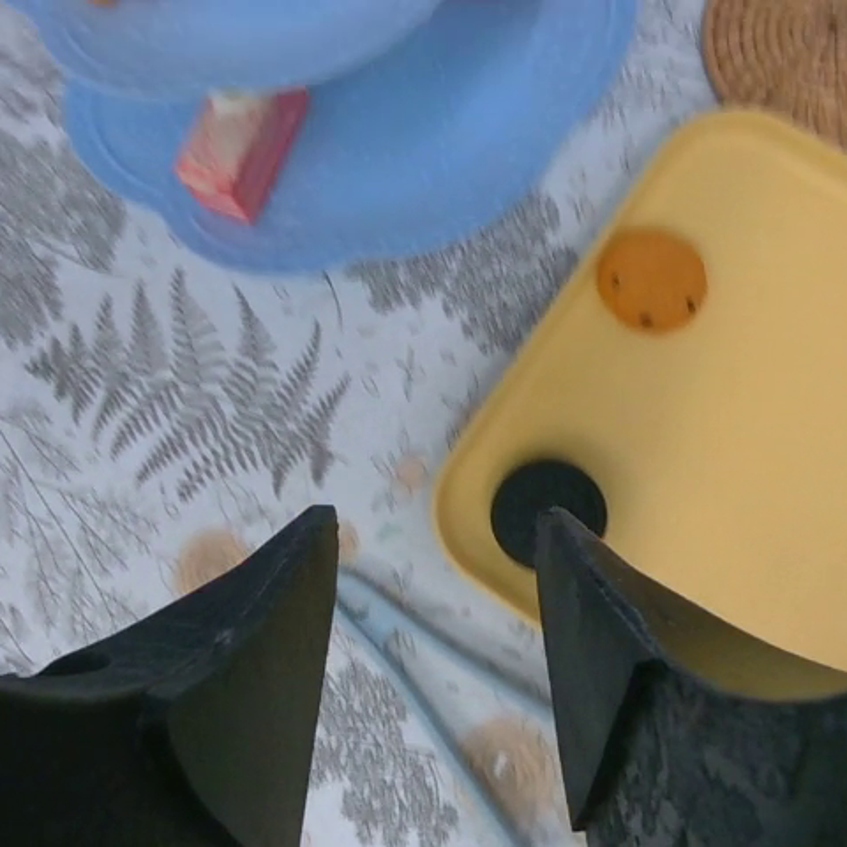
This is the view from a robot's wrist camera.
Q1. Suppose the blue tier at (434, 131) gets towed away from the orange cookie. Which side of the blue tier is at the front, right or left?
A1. left

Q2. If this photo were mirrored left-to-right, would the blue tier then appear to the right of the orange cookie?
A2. yes

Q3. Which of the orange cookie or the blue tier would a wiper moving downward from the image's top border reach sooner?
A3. the blue tier

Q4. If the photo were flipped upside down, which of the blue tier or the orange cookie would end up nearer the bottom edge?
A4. the blue tier

